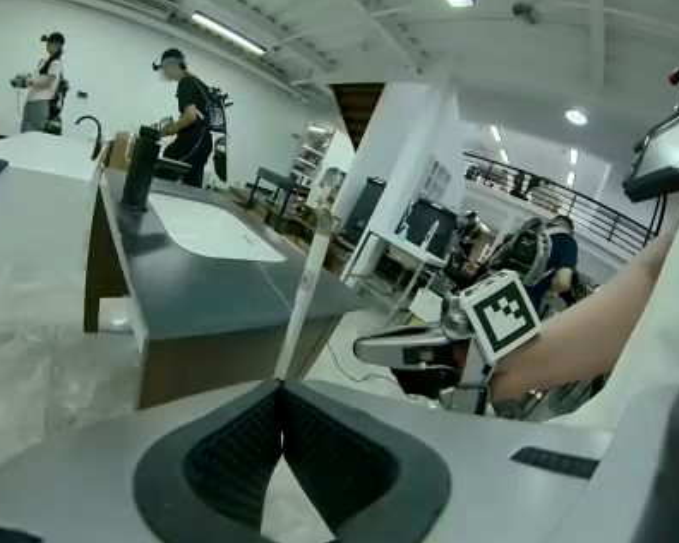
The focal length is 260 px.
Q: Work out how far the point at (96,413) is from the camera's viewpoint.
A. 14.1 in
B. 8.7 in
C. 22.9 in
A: C
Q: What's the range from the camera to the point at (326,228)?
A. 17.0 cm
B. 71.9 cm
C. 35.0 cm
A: C
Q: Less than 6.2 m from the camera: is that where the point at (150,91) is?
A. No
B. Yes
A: B
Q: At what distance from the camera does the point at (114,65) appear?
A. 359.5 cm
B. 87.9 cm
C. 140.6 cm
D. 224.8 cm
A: D
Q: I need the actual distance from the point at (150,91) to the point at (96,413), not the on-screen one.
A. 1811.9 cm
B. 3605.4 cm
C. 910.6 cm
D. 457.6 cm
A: D
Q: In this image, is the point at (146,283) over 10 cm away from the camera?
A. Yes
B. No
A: A
